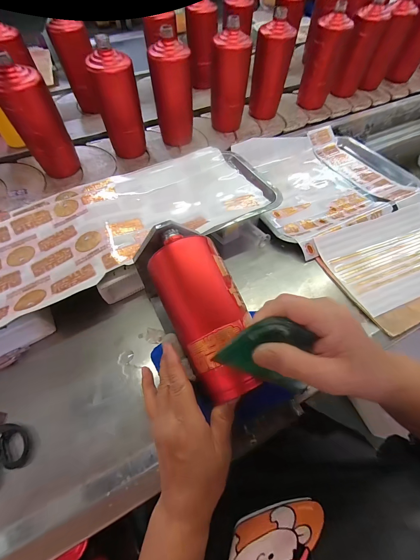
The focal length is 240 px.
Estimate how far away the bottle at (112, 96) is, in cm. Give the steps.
Opposite edges: (100, 33), (136, 158)
Physical span: about 26.6 cm
Span in the image = sqrt((136 - 100)^2 + (158 - 33)^2) = 130 px
Distance = focal length * physical span / span in the image = 240 * 26.6 / 130 = 49.1 cm
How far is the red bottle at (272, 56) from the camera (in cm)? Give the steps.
Opposite edges: (281, 6), (260, 120)
Physical span: about 28.0 cm
Span in the image = sqrt((281 - 260)^2 + (120 - 6)^2) = 116 px
Distance = focal length * physical span / span in the image = 240 * 28.0 / 116 = 57.9 cm
